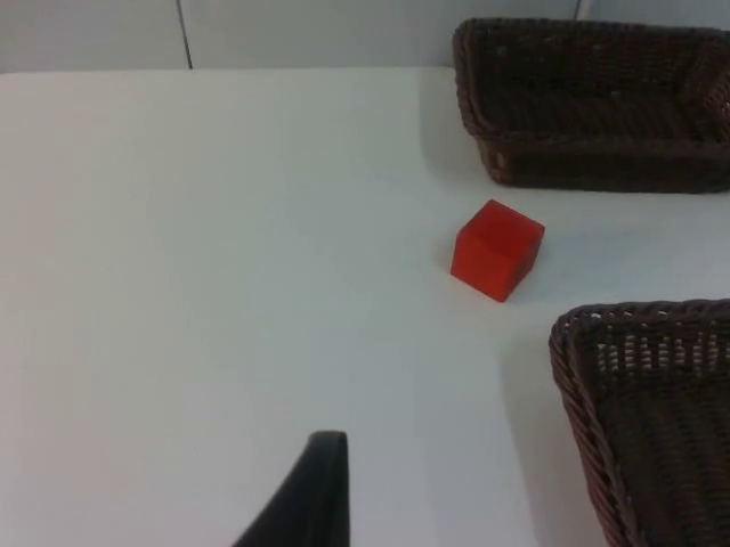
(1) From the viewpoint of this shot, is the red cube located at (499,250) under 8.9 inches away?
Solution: No
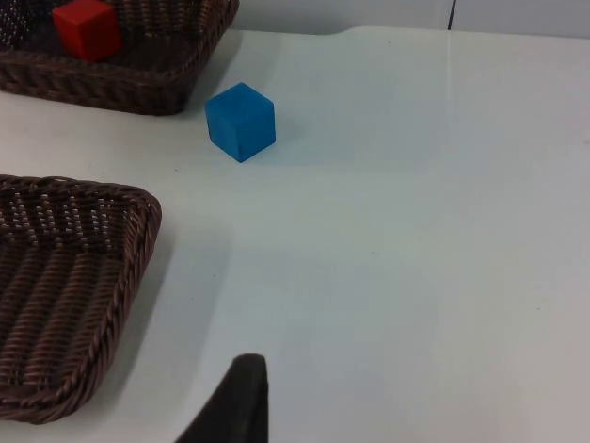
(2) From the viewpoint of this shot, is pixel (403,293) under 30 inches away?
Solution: Yes
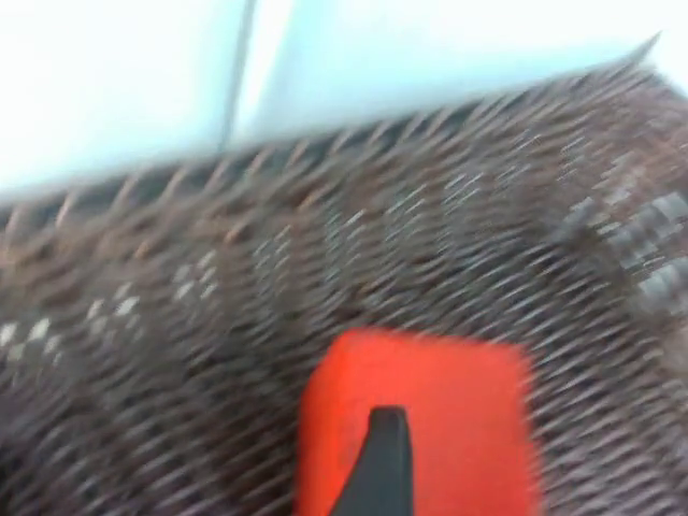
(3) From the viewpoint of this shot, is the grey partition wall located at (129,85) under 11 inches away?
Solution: Yes
